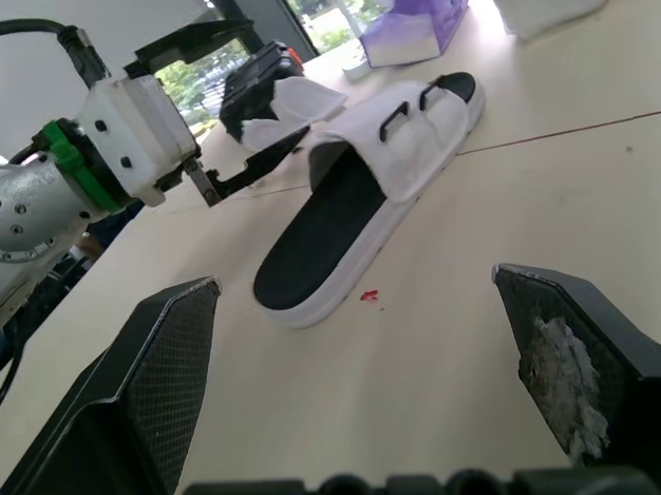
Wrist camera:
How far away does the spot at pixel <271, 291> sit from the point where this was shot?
The camera is 25.9 cm from the spot at pixel <271, 291>.
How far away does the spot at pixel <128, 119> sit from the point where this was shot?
The camera is 21.4 cm from the spot at pixel <128, 119>.
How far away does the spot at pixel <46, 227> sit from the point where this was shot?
The camera is 22.9 cm from the spot at pixel <46, 227>.
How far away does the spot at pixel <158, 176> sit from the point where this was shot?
The camera is 23.1 cm from the spot at pixel <158, 176>.
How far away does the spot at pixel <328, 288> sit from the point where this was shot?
The camera is 23.8 cm from the spot at pixel <328, 288>.
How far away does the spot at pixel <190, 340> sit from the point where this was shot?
The camera is 8.1 cm from the spot at pixel <190, 340>.
